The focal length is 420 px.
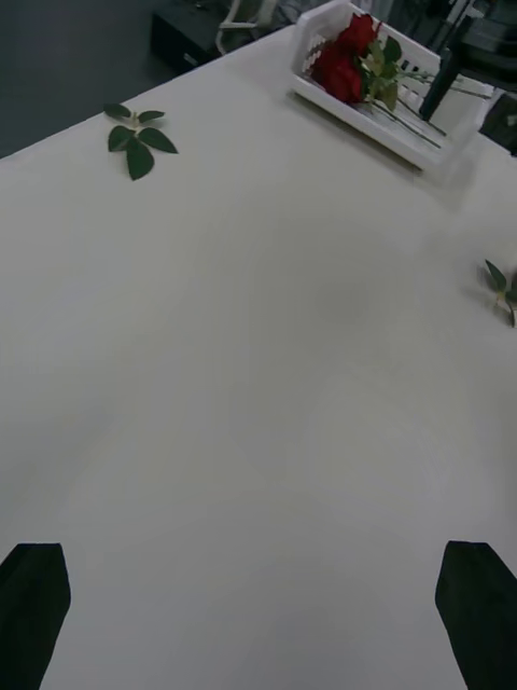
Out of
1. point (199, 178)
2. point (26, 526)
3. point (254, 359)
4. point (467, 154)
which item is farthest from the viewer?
point (467, 154)

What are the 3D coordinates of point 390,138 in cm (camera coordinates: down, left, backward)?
(-37.7, -24.5, -76.4)

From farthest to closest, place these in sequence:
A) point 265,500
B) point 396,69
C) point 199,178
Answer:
point 396,69
point 199,178
point 265,500

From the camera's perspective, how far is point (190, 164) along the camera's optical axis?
0.60m

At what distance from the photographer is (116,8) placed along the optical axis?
94.16 inches

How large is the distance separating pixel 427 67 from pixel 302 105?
308 mm

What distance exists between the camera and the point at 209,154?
625mm

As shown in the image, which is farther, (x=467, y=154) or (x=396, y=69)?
(x=467, y=154)

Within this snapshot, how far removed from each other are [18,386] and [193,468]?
0.17 meters

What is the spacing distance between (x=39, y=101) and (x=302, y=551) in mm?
2092

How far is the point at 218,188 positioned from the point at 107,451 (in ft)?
1.29

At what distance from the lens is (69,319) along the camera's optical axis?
0.41m

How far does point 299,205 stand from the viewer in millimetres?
628

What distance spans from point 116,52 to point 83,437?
2.46m

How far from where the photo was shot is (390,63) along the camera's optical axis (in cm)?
81.7

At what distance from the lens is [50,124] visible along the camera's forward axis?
1724 mm

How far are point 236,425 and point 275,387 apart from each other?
0.06 meters

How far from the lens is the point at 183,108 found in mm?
671

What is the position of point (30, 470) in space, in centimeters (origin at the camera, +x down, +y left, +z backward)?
(9.9, 17.7, -32.9)

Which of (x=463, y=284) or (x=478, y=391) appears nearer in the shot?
(x=478, y=391)

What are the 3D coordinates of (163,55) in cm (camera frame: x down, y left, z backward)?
(-151.8, 48.6, -218.8)

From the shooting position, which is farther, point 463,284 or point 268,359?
point 463,284

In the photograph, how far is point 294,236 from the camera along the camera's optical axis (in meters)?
0.58
